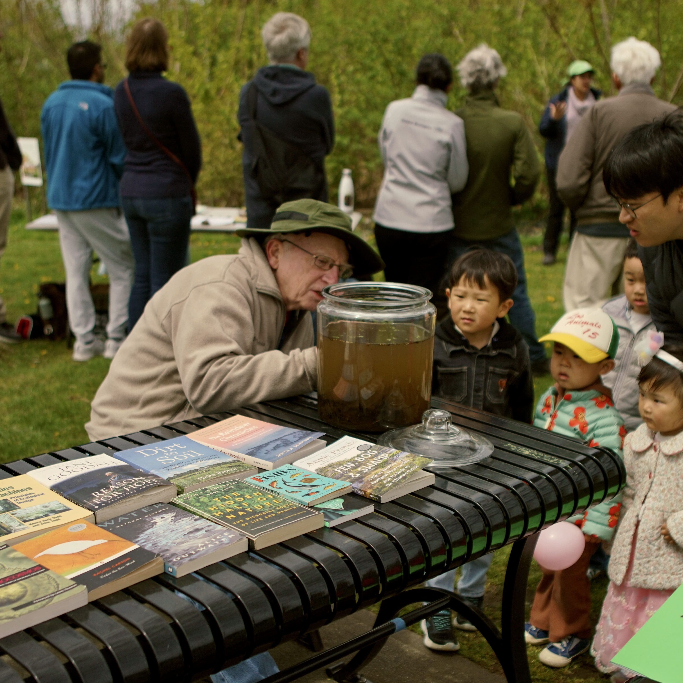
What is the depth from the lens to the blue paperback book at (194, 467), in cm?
173.7
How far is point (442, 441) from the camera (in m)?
1.945
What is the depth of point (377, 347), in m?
2.006
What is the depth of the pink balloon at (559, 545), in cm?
249.0
